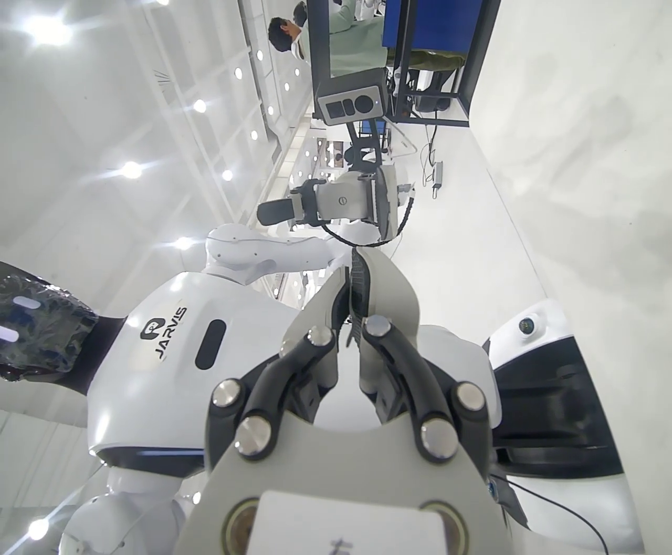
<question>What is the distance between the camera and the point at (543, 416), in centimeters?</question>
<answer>around 61.3 centimeters</answer>
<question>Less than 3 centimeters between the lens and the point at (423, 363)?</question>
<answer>no</answer>
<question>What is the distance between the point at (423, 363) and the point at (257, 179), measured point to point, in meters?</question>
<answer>around 6.234 meters</answer>
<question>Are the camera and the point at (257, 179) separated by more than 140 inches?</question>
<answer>yes</answer>
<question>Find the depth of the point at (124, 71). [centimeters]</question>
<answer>around 275.9 centimeters</answer>
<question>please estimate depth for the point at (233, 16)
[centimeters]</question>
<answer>around 409.9 centimeters</answer>
